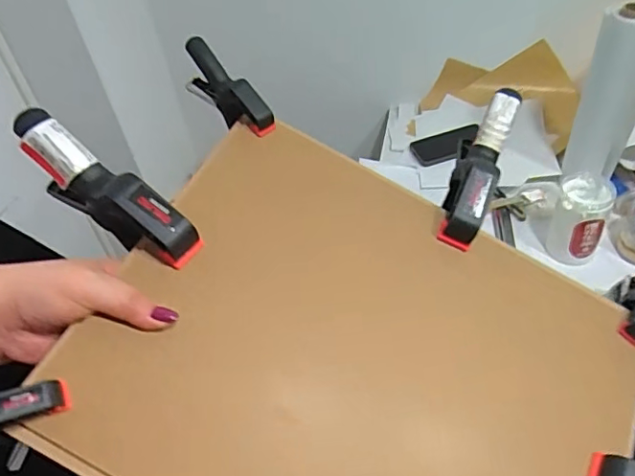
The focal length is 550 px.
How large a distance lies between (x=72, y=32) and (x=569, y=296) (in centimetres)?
105.5

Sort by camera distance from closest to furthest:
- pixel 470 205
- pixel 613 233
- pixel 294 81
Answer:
pixel 470 205 → pixel 613 233 → pixel 294 81

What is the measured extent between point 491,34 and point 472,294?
0.77 meters

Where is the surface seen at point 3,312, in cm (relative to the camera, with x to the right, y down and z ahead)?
(-21.0, 5.0, 37.8)

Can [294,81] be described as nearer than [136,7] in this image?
No

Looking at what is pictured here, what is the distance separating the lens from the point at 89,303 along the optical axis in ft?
1.25

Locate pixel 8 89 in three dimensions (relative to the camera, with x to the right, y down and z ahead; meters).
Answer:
(-0.643, -0.310, 1.169)

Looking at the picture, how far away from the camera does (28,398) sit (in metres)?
0.34

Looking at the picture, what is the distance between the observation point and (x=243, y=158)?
0.48 meters

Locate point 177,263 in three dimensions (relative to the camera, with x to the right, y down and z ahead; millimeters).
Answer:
(-103, 19, 411)

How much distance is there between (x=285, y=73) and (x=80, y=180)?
80.9 cm

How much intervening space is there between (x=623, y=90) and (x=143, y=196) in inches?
31.37

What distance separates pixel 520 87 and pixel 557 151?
0.17 metres

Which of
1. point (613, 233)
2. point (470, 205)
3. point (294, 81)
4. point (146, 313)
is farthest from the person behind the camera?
point (294, 81)

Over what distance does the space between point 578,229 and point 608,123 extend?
21.4 cm

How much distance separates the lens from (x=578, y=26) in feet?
3.53

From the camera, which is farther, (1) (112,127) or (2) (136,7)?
(1) (112,127)

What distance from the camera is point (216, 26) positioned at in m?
1.01

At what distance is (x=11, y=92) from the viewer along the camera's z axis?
117.0 cm

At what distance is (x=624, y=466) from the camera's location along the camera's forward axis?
387mm

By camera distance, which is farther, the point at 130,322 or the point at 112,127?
the point at 112,127

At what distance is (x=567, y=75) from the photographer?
1.17 metres

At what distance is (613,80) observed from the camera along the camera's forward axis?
850mm
